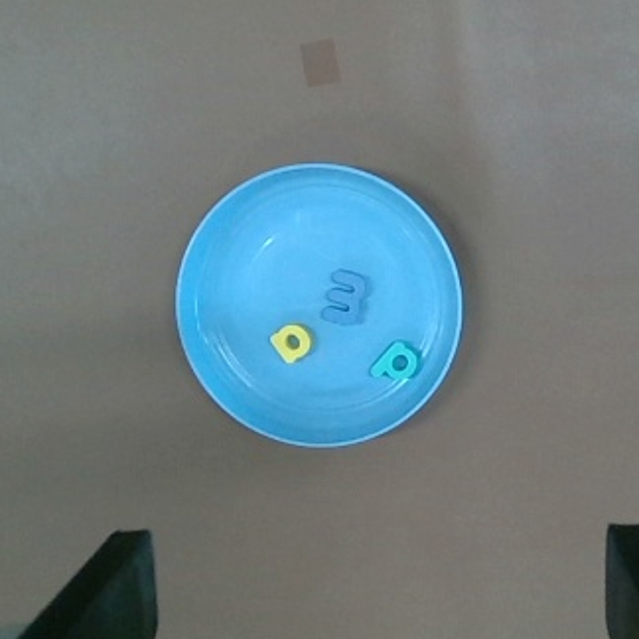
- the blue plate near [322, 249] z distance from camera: 54.0 cm.
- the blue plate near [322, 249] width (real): 19.5 cm.
